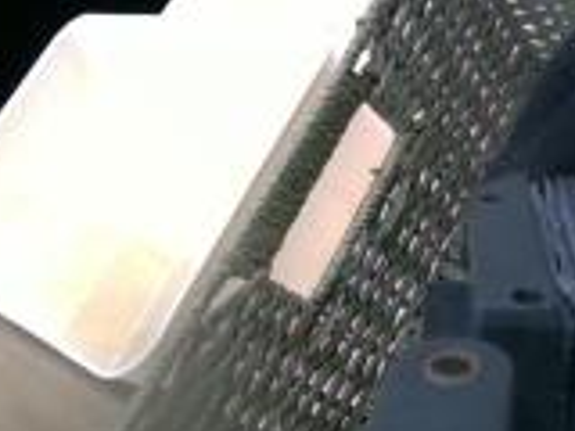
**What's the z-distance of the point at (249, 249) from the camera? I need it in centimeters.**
29.1cm

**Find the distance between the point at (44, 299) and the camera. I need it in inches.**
19.8in

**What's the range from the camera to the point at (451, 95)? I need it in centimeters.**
34.4cm

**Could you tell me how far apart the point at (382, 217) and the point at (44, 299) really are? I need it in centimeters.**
25.1cm

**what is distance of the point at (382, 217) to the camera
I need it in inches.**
13.1in

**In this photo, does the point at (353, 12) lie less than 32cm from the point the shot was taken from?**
no

